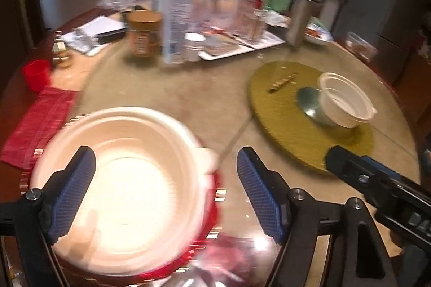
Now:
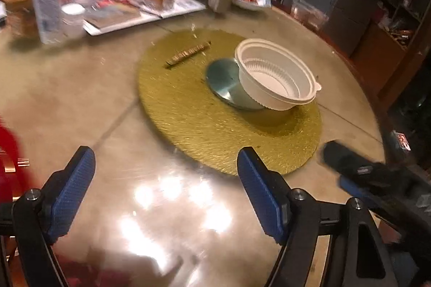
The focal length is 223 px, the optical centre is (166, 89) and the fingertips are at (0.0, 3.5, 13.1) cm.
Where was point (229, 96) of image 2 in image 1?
[314, 116]
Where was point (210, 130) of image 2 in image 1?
[305, 140]
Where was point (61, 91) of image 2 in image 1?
[188, 105]
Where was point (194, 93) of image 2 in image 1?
[291, 112]
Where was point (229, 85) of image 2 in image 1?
[313, 107]
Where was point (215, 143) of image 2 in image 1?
[310, 150]
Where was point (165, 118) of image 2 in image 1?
[276, 130]
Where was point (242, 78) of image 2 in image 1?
[324, 101]
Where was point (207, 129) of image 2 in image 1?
[304, 140]
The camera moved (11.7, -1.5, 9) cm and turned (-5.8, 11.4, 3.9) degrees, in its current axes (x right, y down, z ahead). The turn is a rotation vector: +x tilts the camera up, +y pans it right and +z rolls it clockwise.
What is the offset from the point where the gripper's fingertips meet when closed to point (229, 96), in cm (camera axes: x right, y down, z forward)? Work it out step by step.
In image 1: (314, 116)
Lens distortion: too large to triangulate
Depth ≈ 31.7 cm
Right of the camera ≈ 9.4 cm
Down from the camera ≈ 1.0 cm
From the fingertips = (right, down, depth) - fingertips = (9.4, 1.0, 31.7) - (0.0, 3.5, 13.1) = (9.4, -2.5, 18.6) cm
Would the fingertips close on that exact spot? no
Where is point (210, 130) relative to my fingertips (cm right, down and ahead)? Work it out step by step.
In image 1: (305, 140)
Lens distortion: too large to triangulate
Depth ≈ 27.4 cm
Right of the camera ≈ 5.6 cm
Down from the camera ≈ 5.2 cm
From the fingertips = (right, down, depth) - fingertips = (5.6, 5.2, 27.4) - (0.0, 3.5, 13.1) = (5.6, 1.7, 14.3) cm
Would the fingertips close on that exact spot? no
